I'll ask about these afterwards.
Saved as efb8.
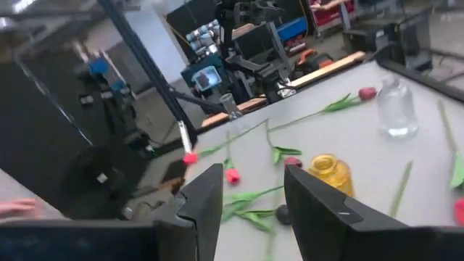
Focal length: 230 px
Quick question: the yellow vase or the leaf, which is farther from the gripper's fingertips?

the leaf

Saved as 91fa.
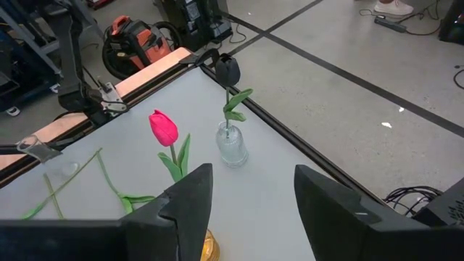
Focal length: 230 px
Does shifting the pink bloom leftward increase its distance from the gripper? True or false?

true

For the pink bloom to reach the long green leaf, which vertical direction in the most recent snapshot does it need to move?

down

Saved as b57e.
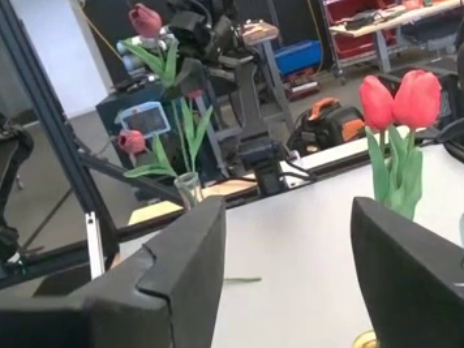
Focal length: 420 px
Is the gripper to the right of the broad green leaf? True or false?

false

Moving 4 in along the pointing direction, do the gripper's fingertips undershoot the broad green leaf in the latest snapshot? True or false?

true

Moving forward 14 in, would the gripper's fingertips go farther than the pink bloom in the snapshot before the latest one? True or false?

true

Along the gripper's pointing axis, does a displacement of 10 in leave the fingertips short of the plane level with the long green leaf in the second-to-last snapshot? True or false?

false

